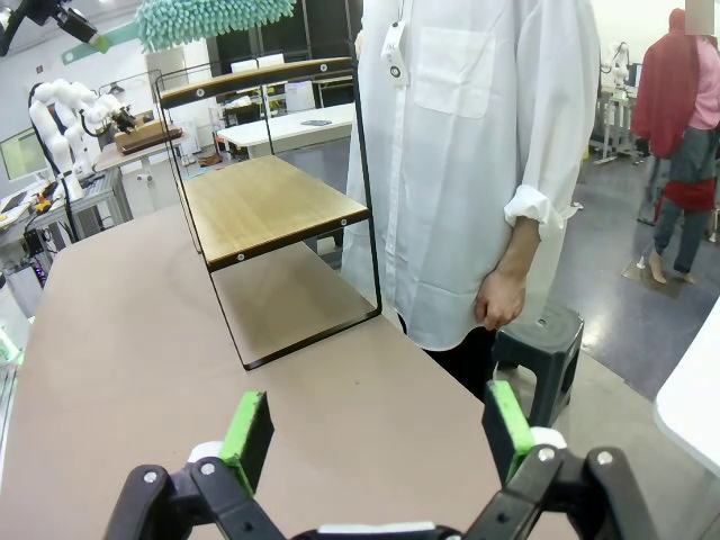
the spot at pixel (264, 146) depth	1.96 m
the spot at pixel (630, 377) distance to camera	1.33 m
the spot at pixel (124, 117) distance to camera	2.02 m
